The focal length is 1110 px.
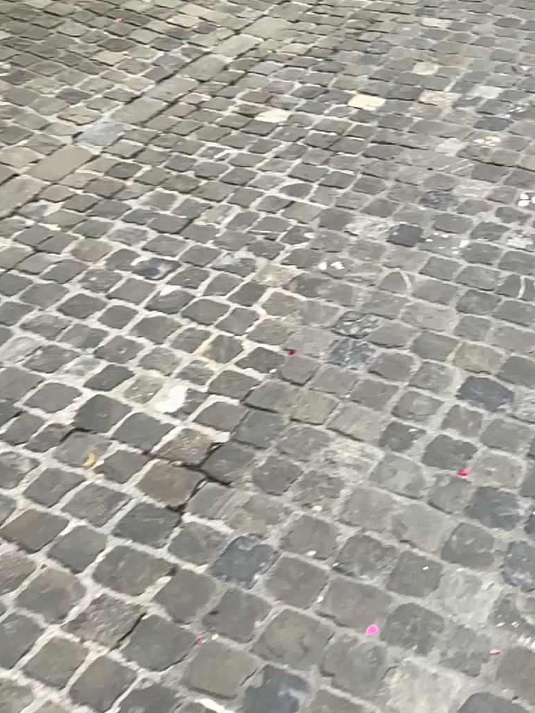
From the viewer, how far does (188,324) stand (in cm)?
260

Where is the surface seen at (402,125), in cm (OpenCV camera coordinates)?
(42, -72, 339)

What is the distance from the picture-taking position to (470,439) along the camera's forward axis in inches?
86.3

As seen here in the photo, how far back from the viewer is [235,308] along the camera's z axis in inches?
104

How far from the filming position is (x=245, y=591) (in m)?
1.93

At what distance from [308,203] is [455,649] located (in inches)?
60.6

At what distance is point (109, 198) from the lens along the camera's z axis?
3.13m

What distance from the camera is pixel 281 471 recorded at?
2.17 m

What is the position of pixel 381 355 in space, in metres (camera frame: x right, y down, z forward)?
(0.25, 0.00, 2.44)

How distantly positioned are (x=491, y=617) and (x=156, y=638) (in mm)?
552

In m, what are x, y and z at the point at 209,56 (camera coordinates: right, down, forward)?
(-0.21, -1.06, 3.92)

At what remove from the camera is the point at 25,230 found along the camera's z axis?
3.01 m

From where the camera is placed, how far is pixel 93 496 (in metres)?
2.15

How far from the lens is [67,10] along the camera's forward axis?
427cm
